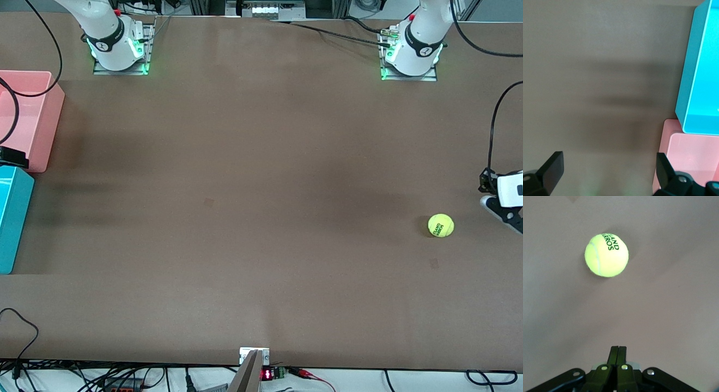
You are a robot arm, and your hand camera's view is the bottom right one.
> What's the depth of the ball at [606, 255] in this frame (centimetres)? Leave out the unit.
22.9
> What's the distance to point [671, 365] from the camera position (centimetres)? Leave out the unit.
41.6
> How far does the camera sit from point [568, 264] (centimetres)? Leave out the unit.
28.1
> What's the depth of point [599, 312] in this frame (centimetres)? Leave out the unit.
32.3
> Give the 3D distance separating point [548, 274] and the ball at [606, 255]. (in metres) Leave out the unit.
0.119
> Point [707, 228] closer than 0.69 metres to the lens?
yes
